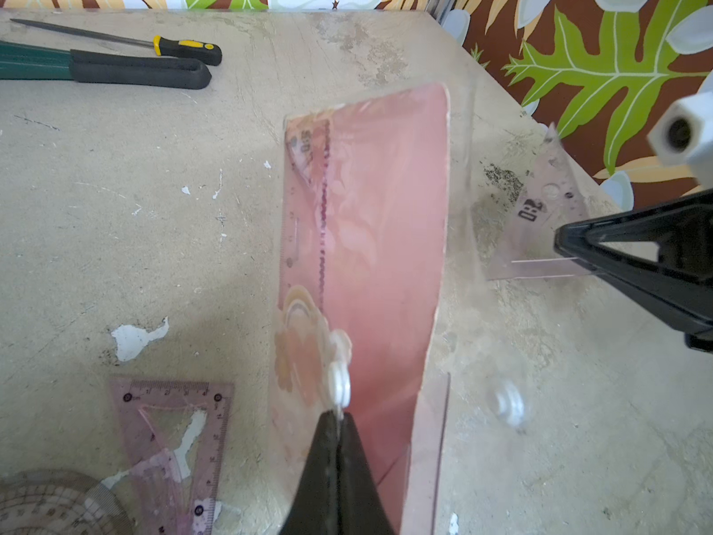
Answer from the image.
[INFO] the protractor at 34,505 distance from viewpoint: 0.131 m
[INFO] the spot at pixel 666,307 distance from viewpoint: 0.175 m
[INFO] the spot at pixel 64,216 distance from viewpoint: 0.189 m
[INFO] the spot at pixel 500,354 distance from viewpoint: 0.251 m
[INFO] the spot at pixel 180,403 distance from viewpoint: 0.166 m
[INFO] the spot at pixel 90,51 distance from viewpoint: 0.236 m
